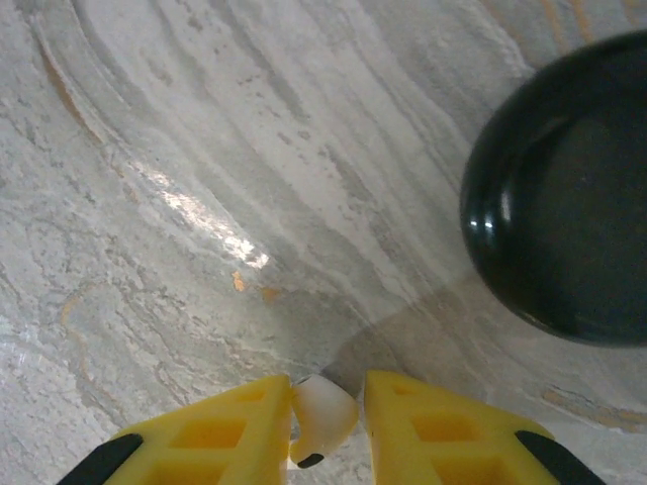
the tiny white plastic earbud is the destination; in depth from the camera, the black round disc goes farther
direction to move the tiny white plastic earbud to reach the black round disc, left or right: right
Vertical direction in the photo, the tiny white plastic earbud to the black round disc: up.
